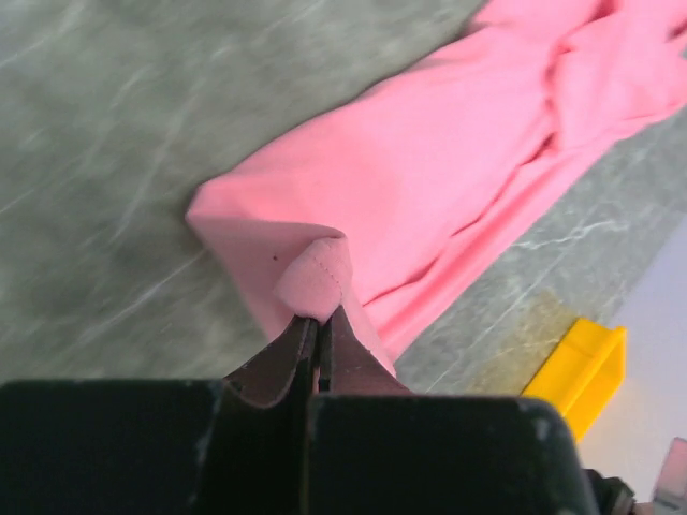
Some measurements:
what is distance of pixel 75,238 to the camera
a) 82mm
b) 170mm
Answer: b
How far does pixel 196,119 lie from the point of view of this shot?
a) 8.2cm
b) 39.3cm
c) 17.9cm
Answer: c
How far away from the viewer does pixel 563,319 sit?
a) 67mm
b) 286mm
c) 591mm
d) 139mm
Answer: c
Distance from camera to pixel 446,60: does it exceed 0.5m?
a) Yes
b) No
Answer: b
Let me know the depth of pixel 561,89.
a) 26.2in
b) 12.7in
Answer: b
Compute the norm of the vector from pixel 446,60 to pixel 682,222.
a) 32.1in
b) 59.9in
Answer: a
